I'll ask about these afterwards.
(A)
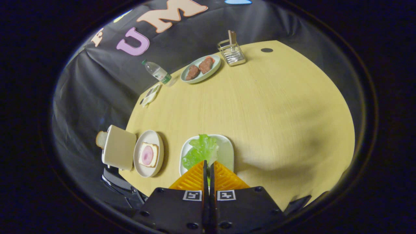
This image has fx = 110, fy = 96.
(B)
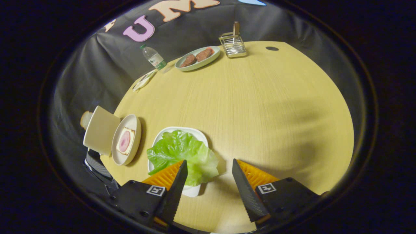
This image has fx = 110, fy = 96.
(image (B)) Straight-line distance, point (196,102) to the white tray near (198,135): 10.8cm.
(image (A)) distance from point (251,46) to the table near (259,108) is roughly 43.6cm
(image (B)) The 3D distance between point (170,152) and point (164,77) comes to 40.9cm.
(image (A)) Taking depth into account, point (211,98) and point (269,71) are 21.7cm apart.
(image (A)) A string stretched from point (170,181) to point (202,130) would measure 21.3cm.
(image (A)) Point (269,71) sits 26.3cm from the camera.
